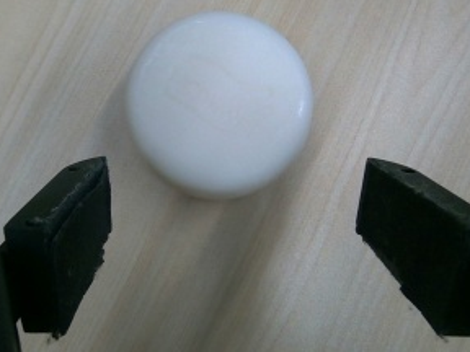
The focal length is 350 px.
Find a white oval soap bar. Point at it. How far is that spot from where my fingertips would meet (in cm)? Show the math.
Where the fingertips would meet: at (236, 176), depth ≈ 11.2 cm
White oval soap bar: at (219, 88), depth ≈ 11.7 cm
Ahead = object depth - fingertip depth = 11.7 - 11.2 = 0.5 cm
Right of the fingertips ≈ -0.5 cm
Down from the fingertips ≈ -2.9 cm
Distance = √(ahead² + right² + down²) = √(0.5² + (-0.5)² + (-2.9)²) = 3.0 cm
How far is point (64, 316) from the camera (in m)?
0.069
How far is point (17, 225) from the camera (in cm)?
6.4
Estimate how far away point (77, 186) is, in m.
0.077
